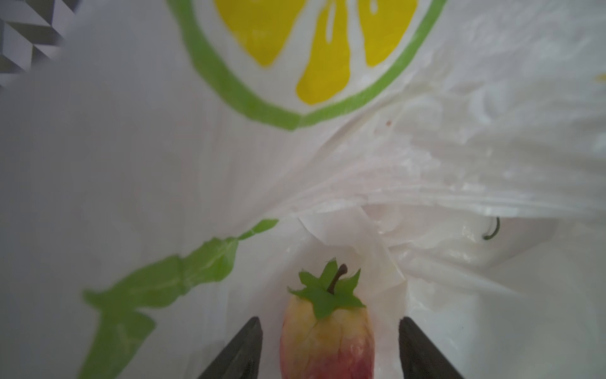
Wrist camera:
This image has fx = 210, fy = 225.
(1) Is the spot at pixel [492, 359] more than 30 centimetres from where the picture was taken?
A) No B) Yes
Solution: A
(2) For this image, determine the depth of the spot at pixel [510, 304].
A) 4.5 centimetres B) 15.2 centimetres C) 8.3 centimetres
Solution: B
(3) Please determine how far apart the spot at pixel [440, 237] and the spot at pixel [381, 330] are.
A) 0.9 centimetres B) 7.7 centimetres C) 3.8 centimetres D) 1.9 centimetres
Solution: B
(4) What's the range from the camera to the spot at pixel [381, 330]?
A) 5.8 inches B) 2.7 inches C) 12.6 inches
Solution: A
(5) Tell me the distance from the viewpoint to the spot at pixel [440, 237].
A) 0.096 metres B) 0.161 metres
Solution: B
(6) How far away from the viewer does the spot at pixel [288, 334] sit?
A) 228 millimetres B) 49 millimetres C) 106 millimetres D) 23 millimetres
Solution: C
